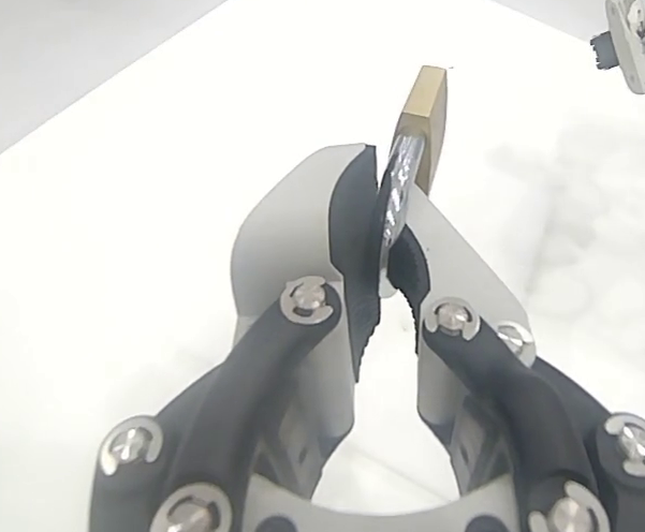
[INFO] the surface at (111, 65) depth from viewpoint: 152 cm
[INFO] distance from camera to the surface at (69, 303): 36 cm
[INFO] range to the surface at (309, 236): 10 cm
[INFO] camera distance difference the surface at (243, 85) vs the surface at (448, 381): 42 cm
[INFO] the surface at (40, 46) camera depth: 154 cm
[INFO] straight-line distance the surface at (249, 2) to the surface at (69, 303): 43 cm
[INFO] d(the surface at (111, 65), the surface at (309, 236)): 165 cm
